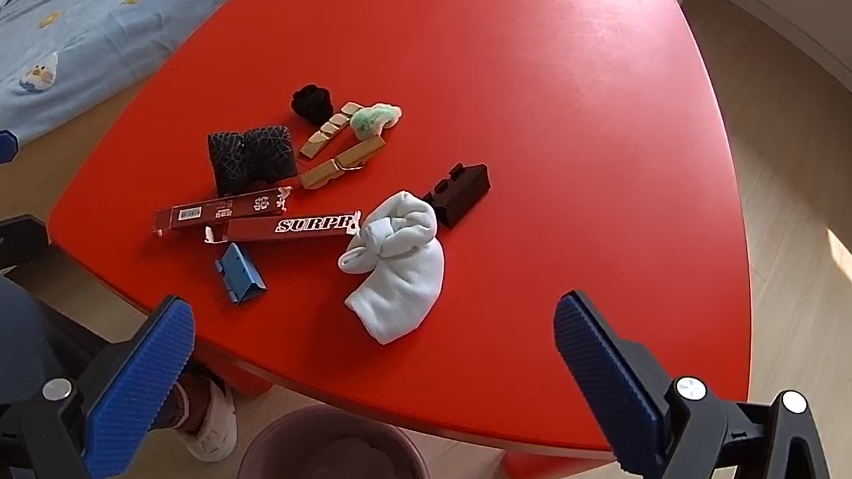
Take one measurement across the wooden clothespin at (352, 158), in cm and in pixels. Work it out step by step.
Physical size ≈ 6.1 cm
Edges: (303, 186), (385, 141)
Size in pixels = √((385 − 303)² + (186 − 141)²) = 94 px
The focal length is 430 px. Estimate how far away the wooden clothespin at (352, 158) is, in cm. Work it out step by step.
Depth = focal length × physical size ÷ size in pixels = 430 × 6.1 ÷ 94 = 27.9 cm
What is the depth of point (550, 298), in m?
0.212
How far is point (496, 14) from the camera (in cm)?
38.8
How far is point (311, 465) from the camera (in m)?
0.524
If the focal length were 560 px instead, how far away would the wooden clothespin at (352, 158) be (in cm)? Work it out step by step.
Depth = focal length × physical size ÷ size in pixels = 560 × 6.1 ÷ 94 = 36.3 cm
